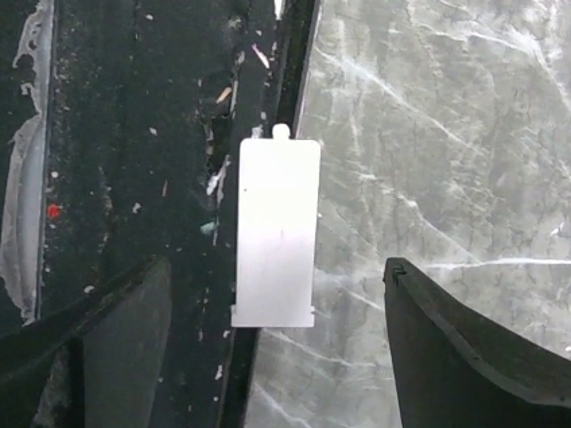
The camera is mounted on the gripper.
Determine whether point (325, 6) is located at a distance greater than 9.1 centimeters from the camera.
yep
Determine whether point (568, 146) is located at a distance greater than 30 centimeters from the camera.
nope
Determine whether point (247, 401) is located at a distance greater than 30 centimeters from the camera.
nope
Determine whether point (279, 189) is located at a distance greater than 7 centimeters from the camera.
yep
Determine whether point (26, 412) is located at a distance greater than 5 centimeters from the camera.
yep
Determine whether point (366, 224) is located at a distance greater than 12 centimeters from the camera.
yep
